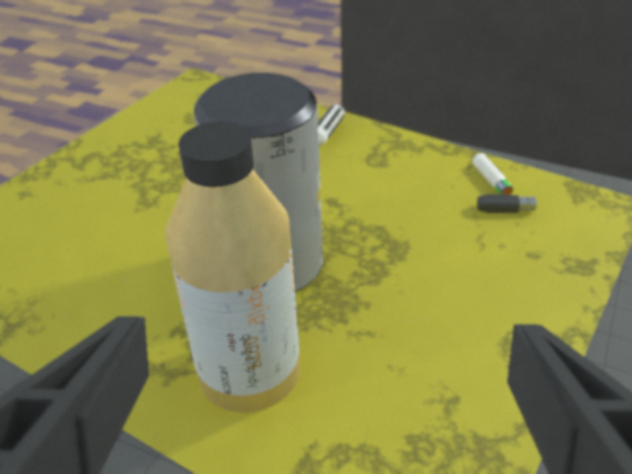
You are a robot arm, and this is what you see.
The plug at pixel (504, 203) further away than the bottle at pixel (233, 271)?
Yes

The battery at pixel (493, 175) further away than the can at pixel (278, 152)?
Yes

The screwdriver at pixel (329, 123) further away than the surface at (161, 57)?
No

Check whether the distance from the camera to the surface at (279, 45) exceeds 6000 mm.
No

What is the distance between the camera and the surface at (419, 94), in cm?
90.5

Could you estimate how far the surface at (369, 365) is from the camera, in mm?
378

